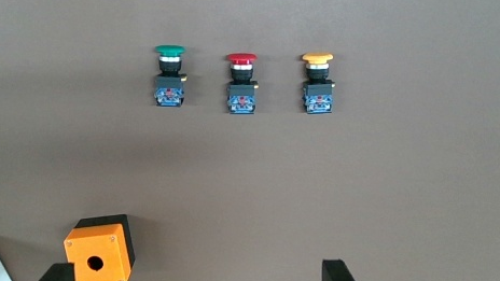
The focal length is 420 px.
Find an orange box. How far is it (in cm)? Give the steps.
Pixel: (98, 247)
Opposite edges: (67, 256), (133, 249)
Span in the image = √((133 - 67)² + (256 - 249)²) = 66 px
Actual span ≈ 9.0 cm
Distance from the camera = focal length · actual span / span in the image = 420 · 9.0 / 66 = 57.3 cm
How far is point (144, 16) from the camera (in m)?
0.56
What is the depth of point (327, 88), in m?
0.55
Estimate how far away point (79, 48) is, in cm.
56.4
